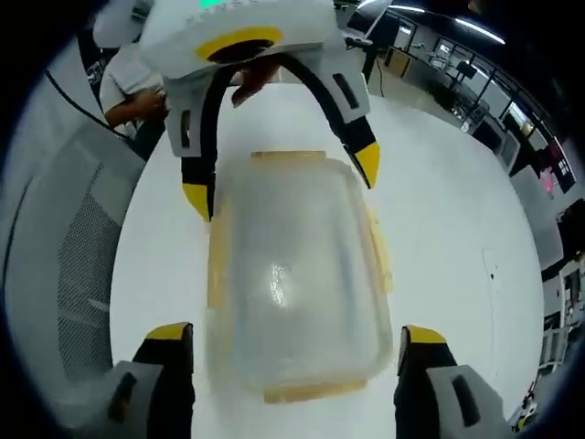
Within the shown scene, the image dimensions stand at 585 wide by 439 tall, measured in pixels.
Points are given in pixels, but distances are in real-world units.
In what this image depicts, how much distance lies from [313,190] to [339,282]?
110 mm

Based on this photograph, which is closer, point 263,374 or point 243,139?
point 263,374

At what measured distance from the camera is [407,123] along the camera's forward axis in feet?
1.12

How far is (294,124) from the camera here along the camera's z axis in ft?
0.94

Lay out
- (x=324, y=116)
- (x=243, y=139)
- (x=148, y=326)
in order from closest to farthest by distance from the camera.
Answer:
1. (x=148, y=326)
2. (x=243, y=139)
3. (x=324, y=116)

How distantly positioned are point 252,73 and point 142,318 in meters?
0.26

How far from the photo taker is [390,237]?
21.2cm

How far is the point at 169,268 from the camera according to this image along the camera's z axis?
177mm

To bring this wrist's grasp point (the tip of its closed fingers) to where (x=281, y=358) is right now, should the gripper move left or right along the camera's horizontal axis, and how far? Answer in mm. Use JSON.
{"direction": "left", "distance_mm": 22}

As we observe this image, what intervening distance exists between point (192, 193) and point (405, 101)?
244.5 cm

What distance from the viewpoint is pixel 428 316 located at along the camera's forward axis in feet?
0.57

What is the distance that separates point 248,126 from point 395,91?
96.14 inches

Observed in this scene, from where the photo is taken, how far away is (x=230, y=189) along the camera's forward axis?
0.22 m

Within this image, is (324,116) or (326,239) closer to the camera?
(326,239)

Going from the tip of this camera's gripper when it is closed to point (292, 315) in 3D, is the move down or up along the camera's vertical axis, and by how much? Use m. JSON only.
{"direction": "down", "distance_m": 0.026}

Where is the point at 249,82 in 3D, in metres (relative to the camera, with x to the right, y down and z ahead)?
(-0.032, -0.111, 0.109)

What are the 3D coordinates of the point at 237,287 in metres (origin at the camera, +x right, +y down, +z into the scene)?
(-0.056, 0.056, 0.184)

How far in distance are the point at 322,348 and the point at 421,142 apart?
1.397 feet

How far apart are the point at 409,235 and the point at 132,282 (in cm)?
35.0

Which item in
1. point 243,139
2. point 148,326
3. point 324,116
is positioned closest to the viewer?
point 148,326

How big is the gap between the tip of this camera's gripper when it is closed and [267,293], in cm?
6.7

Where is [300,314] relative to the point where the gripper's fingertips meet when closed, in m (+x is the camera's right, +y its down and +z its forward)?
(-0.004, 0.024, 0.047)

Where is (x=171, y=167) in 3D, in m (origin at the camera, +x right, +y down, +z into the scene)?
(-0.181, -0.096, 0.235)

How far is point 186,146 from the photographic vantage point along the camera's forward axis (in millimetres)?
105

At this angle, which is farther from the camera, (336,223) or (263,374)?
(336,223)

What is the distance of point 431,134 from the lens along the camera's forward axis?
343 millimetres

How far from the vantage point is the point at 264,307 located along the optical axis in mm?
177
